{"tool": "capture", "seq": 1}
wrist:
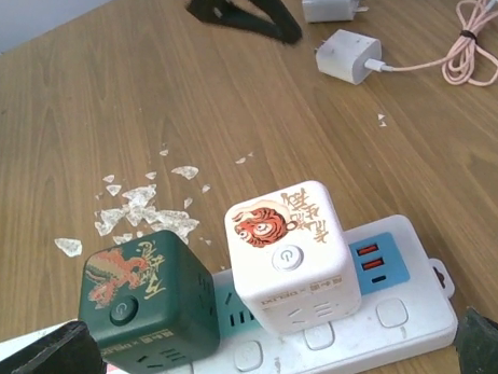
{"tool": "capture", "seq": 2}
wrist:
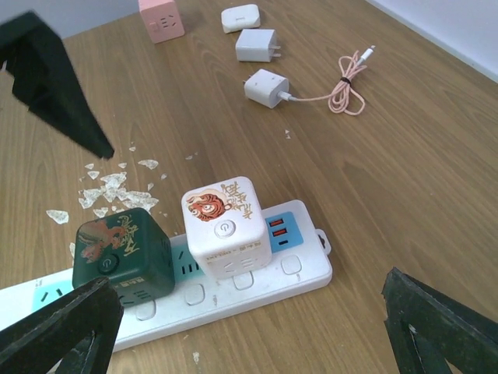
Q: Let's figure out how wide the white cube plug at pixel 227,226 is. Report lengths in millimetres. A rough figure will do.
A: 56
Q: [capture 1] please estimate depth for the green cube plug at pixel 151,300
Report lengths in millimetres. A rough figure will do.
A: 205
